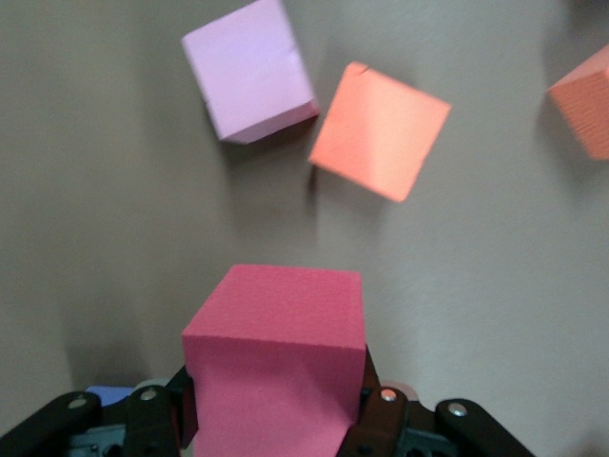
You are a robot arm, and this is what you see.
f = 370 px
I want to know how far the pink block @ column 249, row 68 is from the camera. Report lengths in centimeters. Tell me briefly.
Approximately 21 centimeters.
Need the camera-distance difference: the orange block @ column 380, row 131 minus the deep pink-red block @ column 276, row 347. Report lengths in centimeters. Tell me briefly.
Approximately 9 centimeters.
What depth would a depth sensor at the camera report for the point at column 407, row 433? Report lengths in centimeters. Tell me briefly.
10 centimeters from the camera.
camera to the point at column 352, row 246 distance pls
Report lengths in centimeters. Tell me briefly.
Somewhere near 29 centimeters.
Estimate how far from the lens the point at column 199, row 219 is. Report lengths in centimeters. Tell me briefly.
Close to 29 centimeters.
